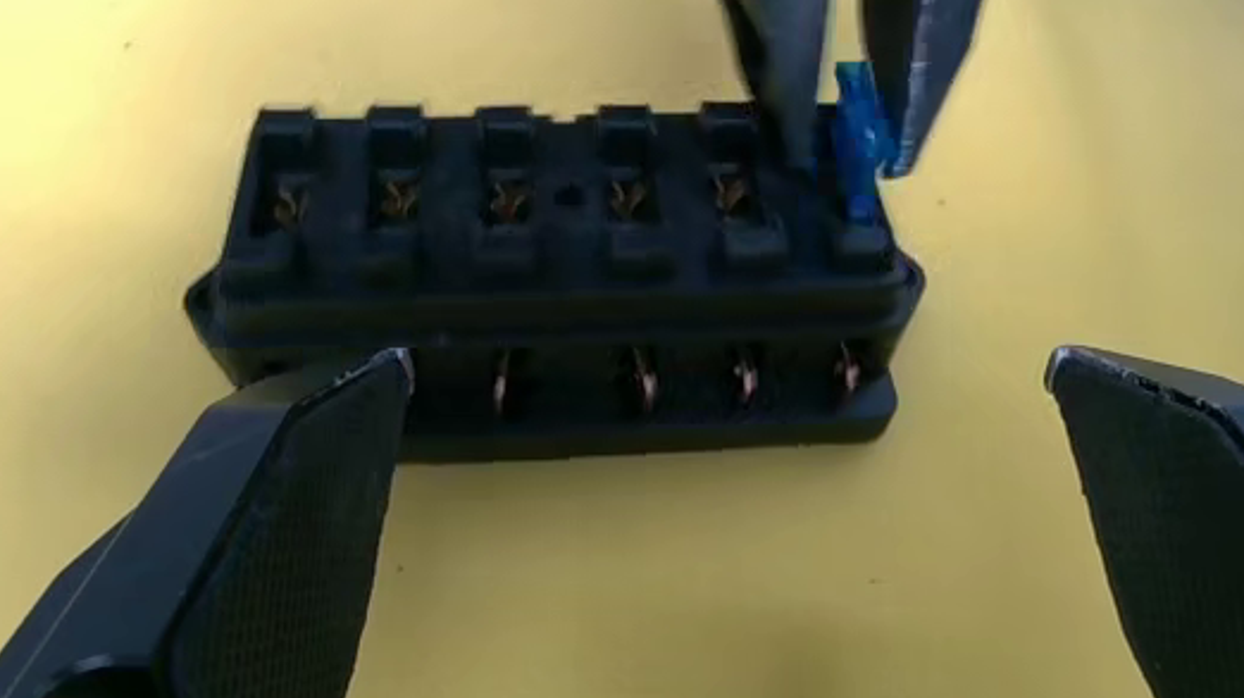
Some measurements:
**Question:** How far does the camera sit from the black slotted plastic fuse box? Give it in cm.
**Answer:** 12.5

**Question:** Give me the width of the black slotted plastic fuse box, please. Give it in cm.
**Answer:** 5.0

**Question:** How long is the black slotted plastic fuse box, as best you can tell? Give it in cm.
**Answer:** 10.4

